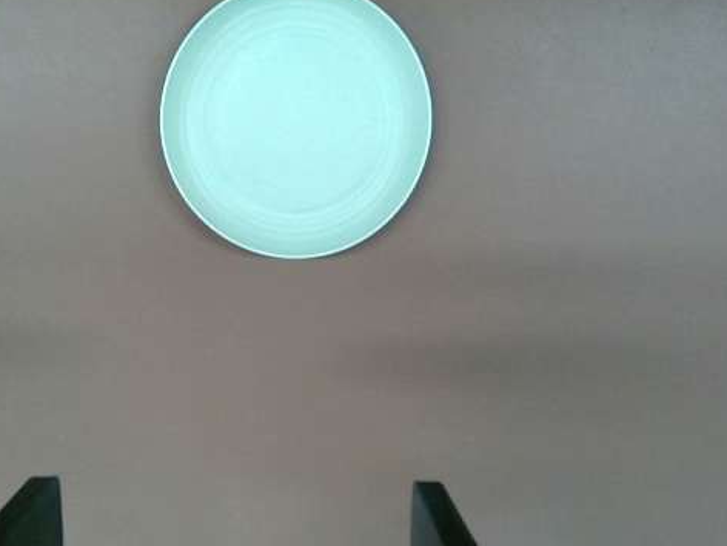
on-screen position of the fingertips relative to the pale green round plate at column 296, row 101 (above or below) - below
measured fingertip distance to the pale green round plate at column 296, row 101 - 0.40 m
